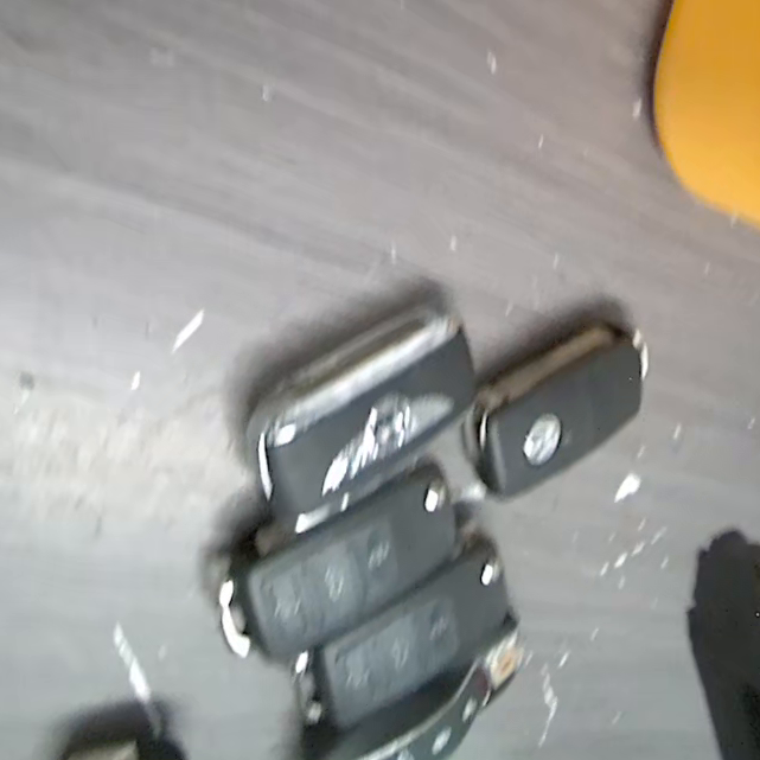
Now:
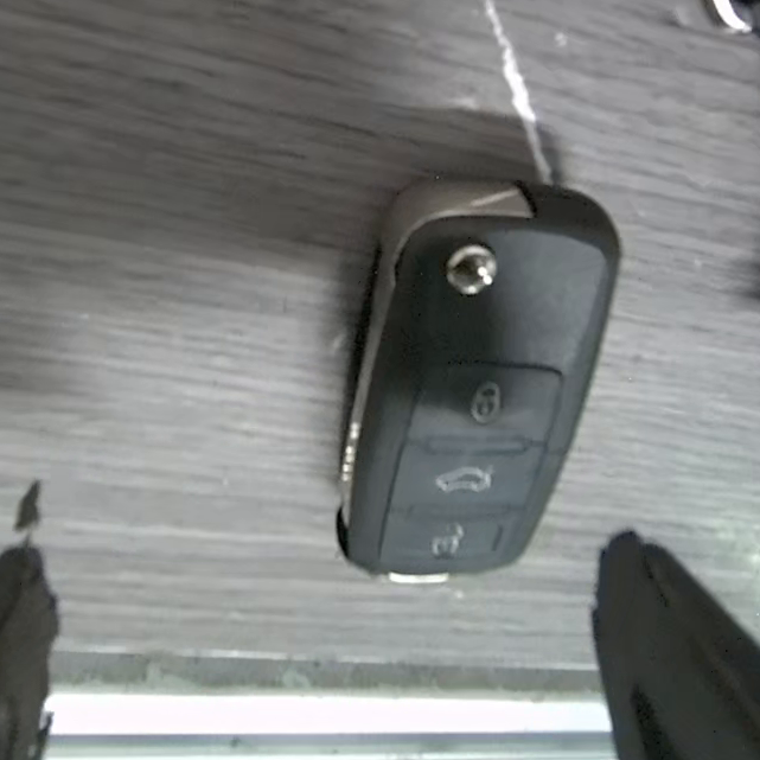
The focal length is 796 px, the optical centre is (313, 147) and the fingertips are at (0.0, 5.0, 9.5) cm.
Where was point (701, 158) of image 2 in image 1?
[242, 695]
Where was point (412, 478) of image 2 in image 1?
out of view
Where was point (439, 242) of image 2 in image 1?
out of view
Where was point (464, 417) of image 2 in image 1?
out of view
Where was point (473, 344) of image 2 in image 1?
out of view
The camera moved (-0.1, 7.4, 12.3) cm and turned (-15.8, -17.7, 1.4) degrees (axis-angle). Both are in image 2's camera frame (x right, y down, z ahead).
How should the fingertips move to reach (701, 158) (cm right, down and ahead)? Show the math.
Match in image 1: (242, 695)
Lens distortion: small, but non-square pixels can throw off triangulation
Depth by eye ~ 11.7 cm
Right of the camera = (x - centre x) * depth / focal length = (701 - 313) * 11.7 / 796 = 5.7 cm
Down from the camera = (y - centre y) * depth / focal length = (158 - 147) * 11.7 / 796 = 0.2 cm
Offset = (right, down, depth) - fingertips = (5.7, 0.2, 11.7) - (0.0, 5.0, 9.5) = (5.7, -4.8, 2.2) cm
Between the fingers? no
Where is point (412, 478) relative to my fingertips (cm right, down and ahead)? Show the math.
Match in image 1: out of view, so can't triangulate
Depth by eye ~ 11.0 cm
Right of the camera ~ 1.4 cm
Down from the camera ~ 4.3 cm
Offset = (right, down, depth) - fingertips = (1.4, 4.3, 11.0) - (0.0, 5.0, 9.5) = (1.4, -0.7, 1.5) cm
Between the fingers? no
